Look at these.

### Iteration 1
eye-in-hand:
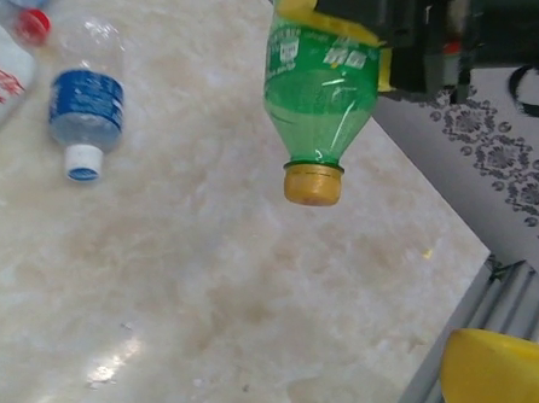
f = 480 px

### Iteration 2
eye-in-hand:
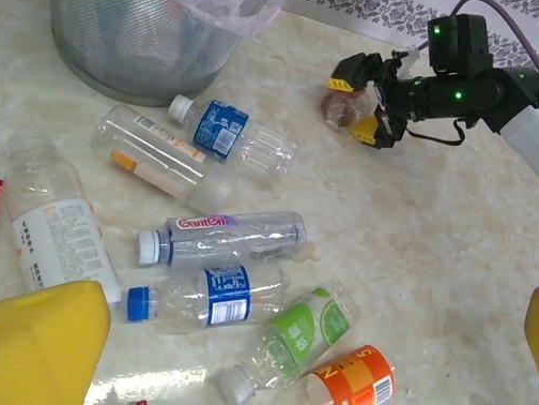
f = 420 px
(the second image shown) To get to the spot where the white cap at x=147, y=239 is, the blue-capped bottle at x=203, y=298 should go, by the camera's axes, 2.3 inches left, 2.1 inches up and 0.4 inches forward.
